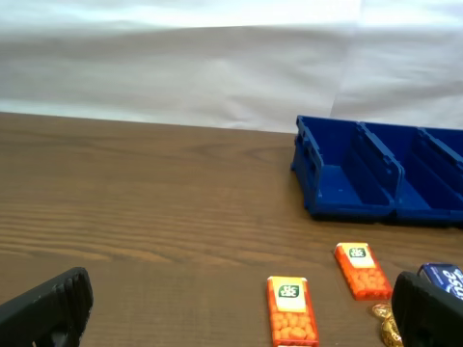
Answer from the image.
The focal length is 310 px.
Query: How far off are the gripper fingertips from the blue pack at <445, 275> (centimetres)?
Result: About 30.2 cm from the blue pack at <445, 275>.
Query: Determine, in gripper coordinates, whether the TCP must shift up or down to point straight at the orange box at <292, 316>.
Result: It's down.
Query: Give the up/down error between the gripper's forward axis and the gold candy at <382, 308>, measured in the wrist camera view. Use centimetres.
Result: Looks like 16.7 cm down.
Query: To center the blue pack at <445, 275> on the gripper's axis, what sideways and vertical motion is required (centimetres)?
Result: You'd move 19.6 cm right and 15.2 cm down.
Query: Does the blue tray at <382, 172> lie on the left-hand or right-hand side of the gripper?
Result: Hmm, right.
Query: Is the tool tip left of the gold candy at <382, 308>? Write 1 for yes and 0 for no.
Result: 1
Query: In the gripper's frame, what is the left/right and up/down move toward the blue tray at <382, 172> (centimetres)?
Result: Go 16.7 cm right and 10.0 cm down.
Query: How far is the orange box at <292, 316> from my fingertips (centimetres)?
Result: Estimated at 19.8 cm.
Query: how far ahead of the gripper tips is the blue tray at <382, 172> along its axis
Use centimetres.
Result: 29.5 cm ahead.
